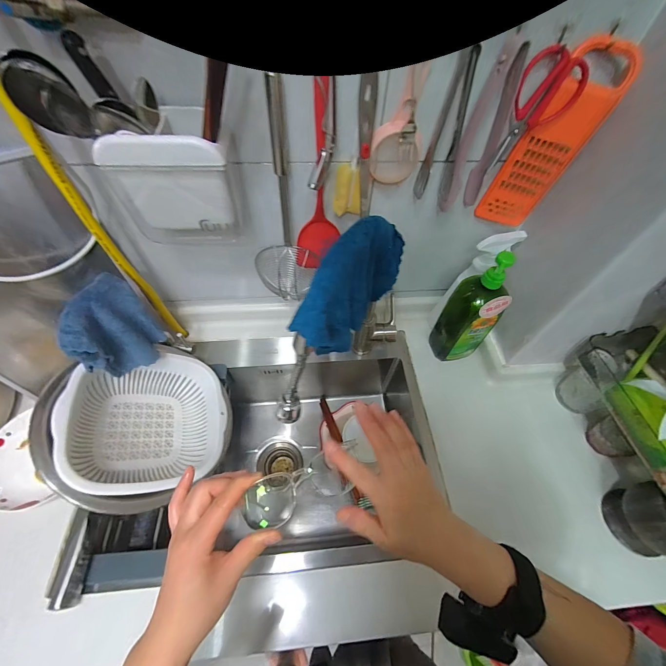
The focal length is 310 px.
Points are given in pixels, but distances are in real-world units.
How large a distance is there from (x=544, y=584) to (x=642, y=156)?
0.50m

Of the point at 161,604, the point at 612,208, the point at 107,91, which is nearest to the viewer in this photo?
the point at 161,604

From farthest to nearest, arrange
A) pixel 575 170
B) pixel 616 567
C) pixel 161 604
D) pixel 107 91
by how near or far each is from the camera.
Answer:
pixel 616 567
pixel 575 170
pixel 107 91
pixel 161 604

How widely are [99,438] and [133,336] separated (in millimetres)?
188

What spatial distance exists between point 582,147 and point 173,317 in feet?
2.60

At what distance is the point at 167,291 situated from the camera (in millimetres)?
658

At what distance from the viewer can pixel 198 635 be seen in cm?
24.1

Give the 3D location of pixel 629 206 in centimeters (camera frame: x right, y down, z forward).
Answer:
(38.6, -16.4, 39.8)

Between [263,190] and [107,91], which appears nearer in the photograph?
[107,91]

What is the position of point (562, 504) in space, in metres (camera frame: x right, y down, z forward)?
(0.427, 0.319, 0.567)

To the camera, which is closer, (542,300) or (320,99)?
(320,99)

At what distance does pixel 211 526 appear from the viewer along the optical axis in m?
0.26

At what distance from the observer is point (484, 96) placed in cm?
39.7

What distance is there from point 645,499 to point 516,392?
240 millimetres

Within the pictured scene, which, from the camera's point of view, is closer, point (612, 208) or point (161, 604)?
point (161, 604)

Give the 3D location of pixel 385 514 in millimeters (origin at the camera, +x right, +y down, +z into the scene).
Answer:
(49, 171, 288)

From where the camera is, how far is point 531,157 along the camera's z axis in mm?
469

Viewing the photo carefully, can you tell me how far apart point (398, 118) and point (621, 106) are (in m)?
0.29

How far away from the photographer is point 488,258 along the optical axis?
579 millimetres

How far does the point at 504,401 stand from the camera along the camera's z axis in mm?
654

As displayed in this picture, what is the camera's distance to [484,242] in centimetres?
55.9

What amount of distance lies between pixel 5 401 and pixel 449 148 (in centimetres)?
90.9

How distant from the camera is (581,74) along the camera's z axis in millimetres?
387
